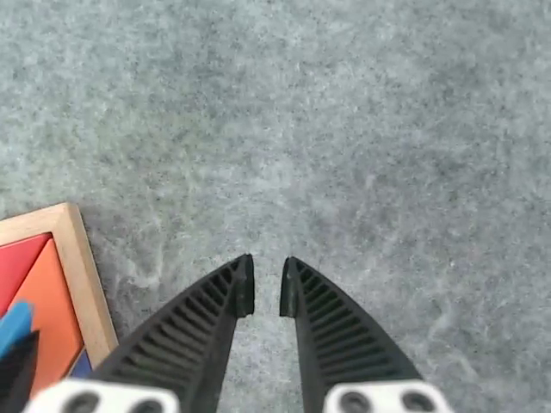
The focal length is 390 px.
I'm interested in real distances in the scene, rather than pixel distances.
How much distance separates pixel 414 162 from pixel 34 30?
184 millimetres

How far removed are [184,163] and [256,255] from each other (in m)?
0.052

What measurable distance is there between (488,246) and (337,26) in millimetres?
121

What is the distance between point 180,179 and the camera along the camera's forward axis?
17.5cm

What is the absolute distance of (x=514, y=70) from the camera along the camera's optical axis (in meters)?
0.177

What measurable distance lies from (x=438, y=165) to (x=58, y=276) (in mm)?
172

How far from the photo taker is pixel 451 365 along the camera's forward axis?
0.566ft

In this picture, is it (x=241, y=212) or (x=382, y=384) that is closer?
(x=382, y=384)

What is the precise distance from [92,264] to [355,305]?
0.123m

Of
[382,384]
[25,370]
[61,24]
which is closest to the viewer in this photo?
[382,384]

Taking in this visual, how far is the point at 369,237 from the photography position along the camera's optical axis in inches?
6.88

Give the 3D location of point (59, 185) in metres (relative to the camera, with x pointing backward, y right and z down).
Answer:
(-0.176, -0.101, -0.010)

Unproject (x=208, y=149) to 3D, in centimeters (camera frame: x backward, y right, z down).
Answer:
(-17.6, -3.4, -2.6)

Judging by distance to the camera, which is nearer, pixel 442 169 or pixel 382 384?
pixel 382 384

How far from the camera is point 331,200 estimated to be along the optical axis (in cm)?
17.5

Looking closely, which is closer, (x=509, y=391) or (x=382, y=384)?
(x=382, y=384)

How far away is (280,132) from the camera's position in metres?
0.177

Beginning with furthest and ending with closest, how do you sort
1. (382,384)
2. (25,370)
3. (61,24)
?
(61,24), (25,370), (382,384)

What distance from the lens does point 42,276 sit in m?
0.164

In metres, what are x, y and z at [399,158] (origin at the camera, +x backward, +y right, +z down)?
(-0.176, 0.052, -0.022)

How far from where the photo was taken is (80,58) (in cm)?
17.7

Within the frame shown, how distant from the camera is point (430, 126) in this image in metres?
0.177
